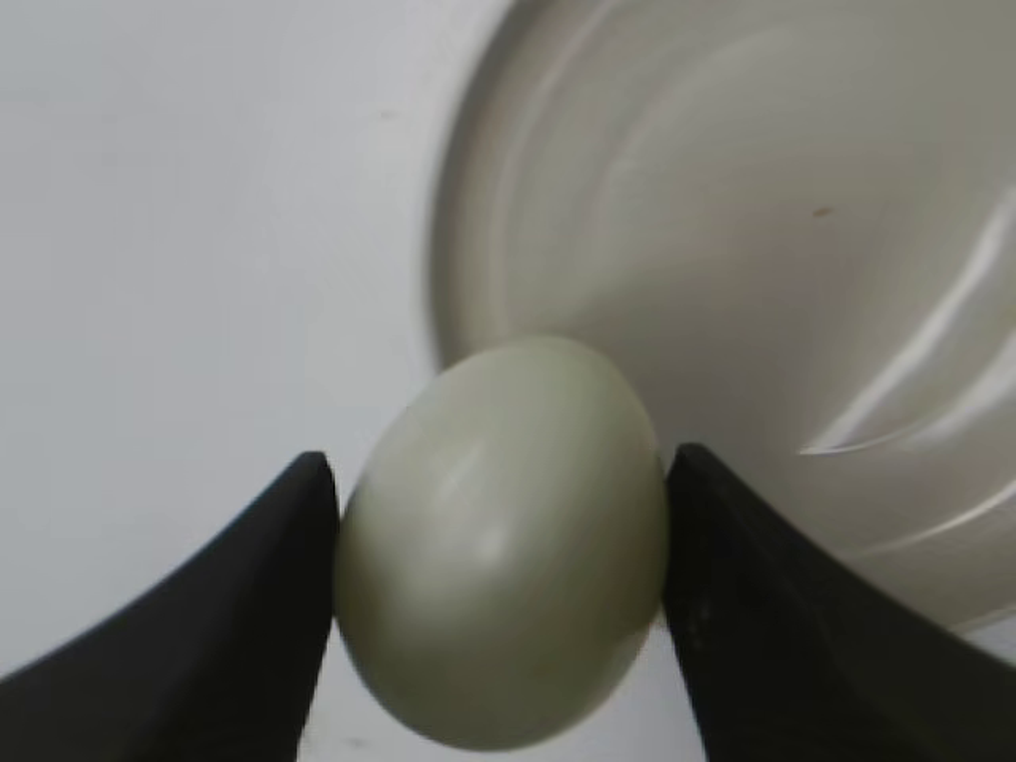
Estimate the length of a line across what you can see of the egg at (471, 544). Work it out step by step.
True span ≈ 4.6 cm
Edge pixels: (338, 544), (667, 544)
Span in the image = 667 - 338 = 329 px
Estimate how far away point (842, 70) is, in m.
0.177
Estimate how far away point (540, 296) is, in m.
0.203
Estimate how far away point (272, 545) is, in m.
0.089
